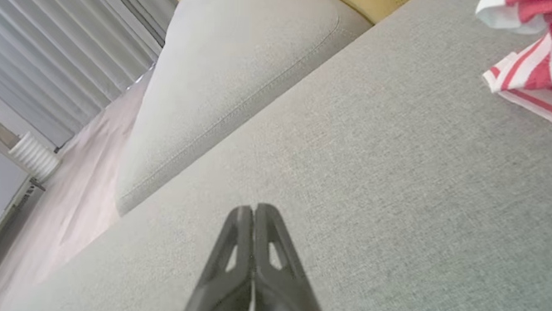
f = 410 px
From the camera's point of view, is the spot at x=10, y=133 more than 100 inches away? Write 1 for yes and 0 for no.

1

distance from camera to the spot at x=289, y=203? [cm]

29.9

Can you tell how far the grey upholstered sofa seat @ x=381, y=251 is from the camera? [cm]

22.5

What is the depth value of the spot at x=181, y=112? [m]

0.749

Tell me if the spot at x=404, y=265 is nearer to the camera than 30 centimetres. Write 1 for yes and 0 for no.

1

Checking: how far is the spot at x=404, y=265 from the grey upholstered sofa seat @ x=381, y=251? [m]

0.016

